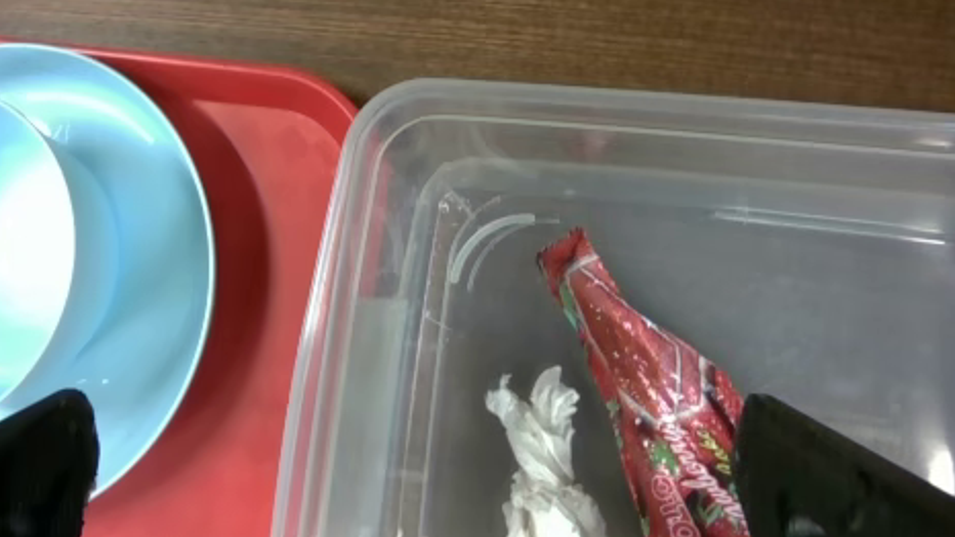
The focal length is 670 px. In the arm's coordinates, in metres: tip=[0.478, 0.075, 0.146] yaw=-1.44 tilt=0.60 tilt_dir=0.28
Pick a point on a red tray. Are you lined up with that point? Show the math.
Red tray: pixel (263, 119)
Going straight down, the gripper lands at: (457, 344)
Gap right in the image ~ -0.077 m
Gap up in the image ~ 0.086 m
Image right, in the arm's axes = (cos(yaw), sin(yaw)) = (cos(-1.44), sin(-1.44)) = (0.130, -0.991)
Image up, in the arm's axes = (-sin(yaw), cos(yaw)) = (0.991, 0.130)
Move = gap right * image right + gap up * image up = -0.077 * (0.130, -0.991) + 0.086 * (0.991, 0.130) = (0.075, 0.087) m
New position = tip + move = (0.478, 0.075) + (0.075, 0.087) = (0.553, 0.162) m
Distance to move = sqrt(0.075**2 + 0.087**2) = 0.115 m
Lined up (within 0.02 m)? 0.115 >= 0.02, so no
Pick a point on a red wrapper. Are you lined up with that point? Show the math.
Red wrapper: pixel (673, 398)
Going straight down, the gripper lands at: (457, 344)
Gap right in the image ~ 0.070 m
Gap up in the image ~ -0.015 m
Image right, in the arm's axes = (cos(yaw), sin(yaw)) = (cos(-1.44), sin(-1.44)) = (0.130, -0.991)
Image up, in the arm's axes = (-sin(yaw), cos(yaw)) = (0.991, 0.130)
Move = gap right * image right + gap up * image up = 0.070 * (0.130, -0.991) + (-0.015) * (0.991, 0.130) = (-0.006, -0.071) m
New position = tip + move = (0.478, 0.075) + (-0.006, -0.071) = (0.472, 0.004) m
Distance to move = sqrt((-0.006)**2 + (-0.071)**2) = 0.071 m
Lined up (within 0.02 m)? 0.071 >= 0.02, so no
